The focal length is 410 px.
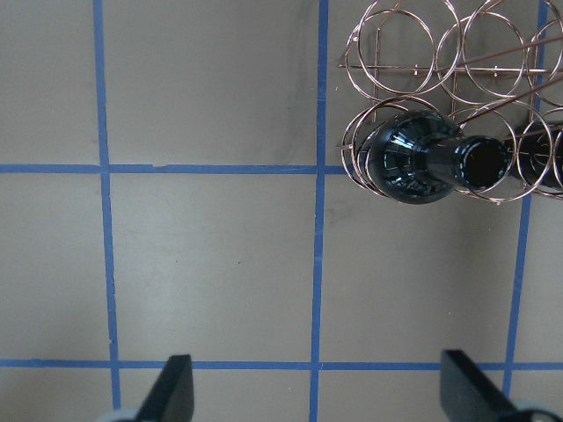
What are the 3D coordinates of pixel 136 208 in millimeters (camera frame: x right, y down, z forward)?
(-172, 1, 466)

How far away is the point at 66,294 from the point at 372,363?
377 mm

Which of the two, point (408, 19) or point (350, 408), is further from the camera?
point (350, 408)

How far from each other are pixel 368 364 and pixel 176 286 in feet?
0.824

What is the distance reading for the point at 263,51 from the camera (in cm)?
44.0

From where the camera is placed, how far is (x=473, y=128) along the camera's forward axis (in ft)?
1.487

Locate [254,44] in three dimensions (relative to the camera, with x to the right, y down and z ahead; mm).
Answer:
(-35, -177, 439)

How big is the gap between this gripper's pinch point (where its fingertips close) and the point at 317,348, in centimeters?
35.3

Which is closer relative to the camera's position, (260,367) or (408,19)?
(408,19)

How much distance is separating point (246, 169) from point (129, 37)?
7.43 inches

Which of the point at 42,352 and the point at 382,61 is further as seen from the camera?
the point at 42,352

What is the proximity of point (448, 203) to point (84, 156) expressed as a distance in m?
0.417

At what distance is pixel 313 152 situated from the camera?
0.457 meters

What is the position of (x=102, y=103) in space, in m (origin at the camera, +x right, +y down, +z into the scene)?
(-0.204, -0.116, 0.448)

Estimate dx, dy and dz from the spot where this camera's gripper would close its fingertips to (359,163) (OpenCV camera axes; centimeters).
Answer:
(5.1, -9.8, 18.8)

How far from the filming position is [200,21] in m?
0.435

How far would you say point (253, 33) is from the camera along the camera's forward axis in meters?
0.437

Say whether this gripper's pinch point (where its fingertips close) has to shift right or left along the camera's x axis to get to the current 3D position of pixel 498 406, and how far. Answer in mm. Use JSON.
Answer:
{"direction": "right", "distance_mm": 46}

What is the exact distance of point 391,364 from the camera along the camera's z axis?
0.497 m

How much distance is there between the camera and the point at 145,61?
0.441 meters

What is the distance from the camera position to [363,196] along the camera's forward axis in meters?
0.465

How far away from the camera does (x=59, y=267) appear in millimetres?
477

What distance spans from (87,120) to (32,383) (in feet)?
1.091

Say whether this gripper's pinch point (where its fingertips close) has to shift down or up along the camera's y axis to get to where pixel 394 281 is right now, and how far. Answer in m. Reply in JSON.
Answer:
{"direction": "down", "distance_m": 0.027}

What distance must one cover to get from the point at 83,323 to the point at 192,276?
0.146 metres
